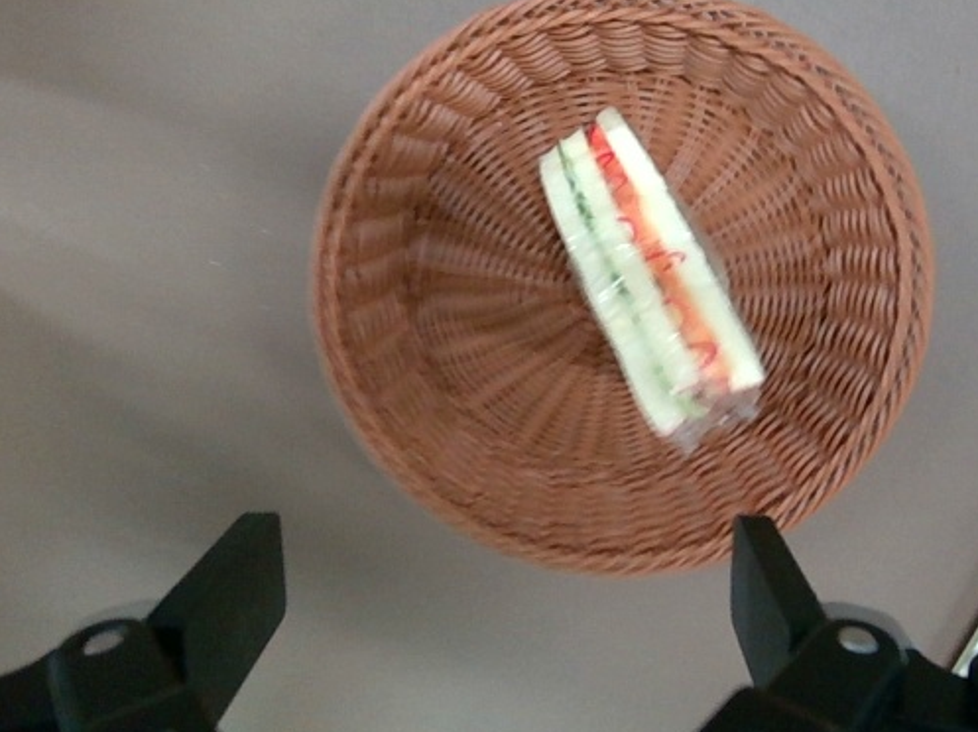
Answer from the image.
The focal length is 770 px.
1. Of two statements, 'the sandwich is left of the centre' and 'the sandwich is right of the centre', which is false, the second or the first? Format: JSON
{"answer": "the first"}
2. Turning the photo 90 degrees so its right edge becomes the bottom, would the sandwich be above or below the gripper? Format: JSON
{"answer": "below"}
